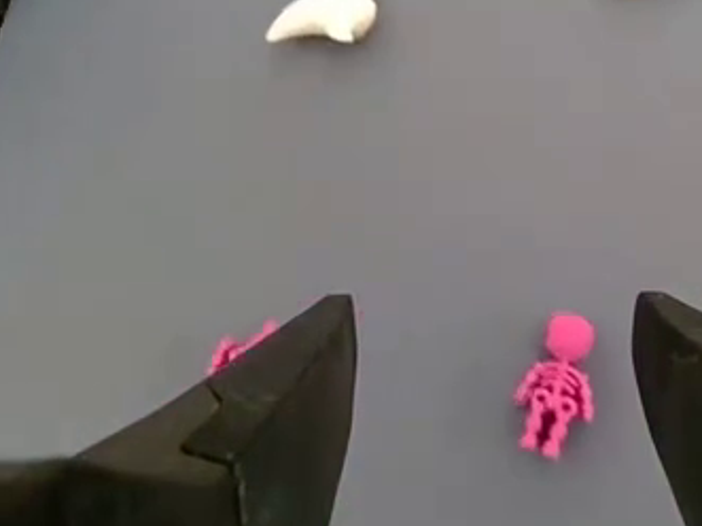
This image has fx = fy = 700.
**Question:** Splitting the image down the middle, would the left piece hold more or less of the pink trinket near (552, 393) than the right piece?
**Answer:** less

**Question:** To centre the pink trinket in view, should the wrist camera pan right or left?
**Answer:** right

